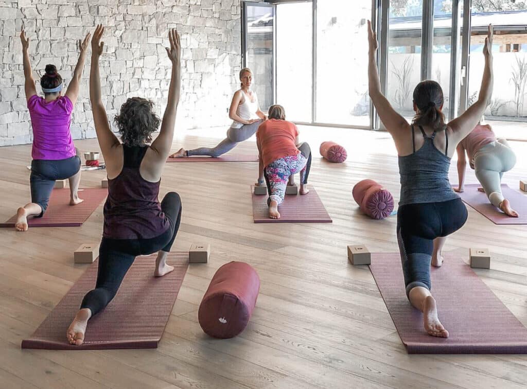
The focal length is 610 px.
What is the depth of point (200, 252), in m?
3.31
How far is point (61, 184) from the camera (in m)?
5.30
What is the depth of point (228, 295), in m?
2.37
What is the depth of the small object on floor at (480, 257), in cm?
317.8
